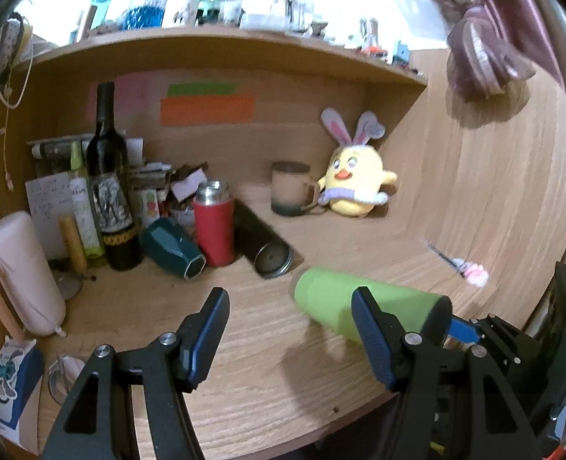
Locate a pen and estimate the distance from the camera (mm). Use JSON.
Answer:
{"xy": [458, 267], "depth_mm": 381}

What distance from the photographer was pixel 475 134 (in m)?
0.321

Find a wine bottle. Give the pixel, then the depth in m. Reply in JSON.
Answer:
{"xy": [110, 182], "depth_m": 0.271}

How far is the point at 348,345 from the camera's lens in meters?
0.245

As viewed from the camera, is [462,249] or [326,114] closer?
[462,249]

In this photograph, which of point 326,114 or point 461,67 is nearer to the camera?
point 461,67

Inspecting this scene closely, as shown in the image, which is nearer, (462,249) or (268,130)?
(462,249)

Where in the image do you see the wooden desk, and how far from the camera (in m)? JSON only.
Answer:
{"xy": [252, 353], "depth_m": 0.232}

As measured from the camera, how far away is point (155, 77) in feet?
1.229

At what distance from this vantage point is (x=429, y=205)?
46.7cm

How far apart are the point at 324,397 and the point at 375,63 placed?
0.497 metres

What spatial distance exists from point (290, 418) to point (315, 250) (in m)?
0.306

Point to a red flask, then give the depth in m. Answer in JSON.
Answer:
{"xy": [213, 225], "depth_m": 0.335}

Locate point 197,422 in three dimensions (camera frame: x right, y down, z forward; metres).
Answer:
(-0.078, 0.170, 0.150)

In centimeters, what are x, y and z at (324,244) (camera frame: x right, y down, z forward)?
(8.0, 2.9, 45.8)

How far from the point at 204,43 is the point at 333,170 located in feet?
1.368

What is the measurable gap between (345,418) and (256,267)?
229 millimetres

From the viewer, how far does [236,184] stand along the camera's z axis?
0.567 meters

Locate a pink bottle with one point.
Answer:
(23,275)

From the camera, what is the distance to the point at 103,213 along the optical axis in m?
0.281

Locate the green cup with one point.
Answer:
(342, 304)

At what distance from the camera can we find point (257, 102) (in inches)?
19.47

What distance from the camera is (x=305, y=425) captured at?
6.22 inches
